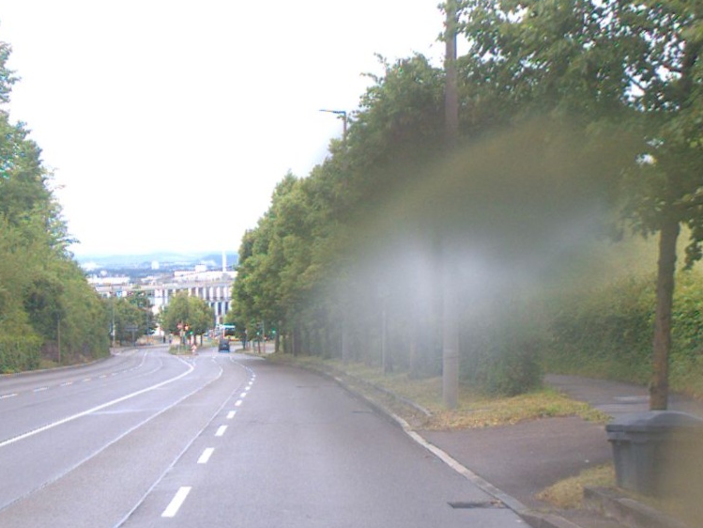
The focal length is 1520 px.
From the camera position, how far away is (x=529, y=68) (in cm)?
1606

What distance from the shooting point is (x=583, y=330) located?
130ft

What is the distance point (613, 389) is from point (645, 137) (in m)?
16.1

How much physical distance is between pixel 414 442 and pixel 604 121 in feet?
35.3

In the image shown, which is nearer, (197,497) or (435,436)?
(197,497)

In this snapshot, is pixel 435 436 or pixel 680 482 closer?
pixel 680 482

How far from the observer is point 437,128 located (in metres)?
32.6

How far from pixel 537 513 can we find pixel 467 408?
46.3ft

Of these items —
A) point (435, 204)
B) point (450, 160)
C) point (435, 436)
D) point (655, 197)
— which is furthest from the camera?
point (435, 204)

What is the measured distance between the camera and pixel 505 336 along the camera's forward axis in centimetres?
2887

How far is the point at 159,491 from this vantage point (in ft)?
52.3

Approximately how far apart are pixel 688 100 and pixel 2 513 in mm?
7480

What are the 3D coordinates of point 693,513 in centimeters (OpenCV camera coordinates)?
(248, 172, 1098)

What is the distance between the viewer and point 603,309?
1449 inches

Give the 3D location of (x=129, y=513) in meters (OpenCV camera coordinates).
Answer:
(-2.04, 2.18, 13.84)

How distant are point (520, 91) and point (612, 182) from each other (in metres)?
1.23

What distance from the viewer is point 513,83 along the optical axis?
15.4 metres

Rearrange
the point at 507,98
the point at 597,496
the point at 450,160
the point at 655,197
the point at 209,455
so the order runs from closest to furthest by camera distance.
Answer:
1. the point at 597,496
2. the point at 655,197
3. the point at 507,98
4. the point at 209,455
5. the point at 450,160

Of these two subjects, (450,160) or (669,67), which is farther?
(450,160)

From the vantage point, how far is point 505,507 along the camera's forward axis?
14.5 metres

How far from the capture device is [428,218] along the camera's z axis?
30843 millimetres

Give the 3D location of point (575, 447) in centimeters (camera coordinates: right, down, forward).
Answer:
(292, 227, 1965)

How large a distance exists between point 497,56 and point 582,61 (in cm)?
189
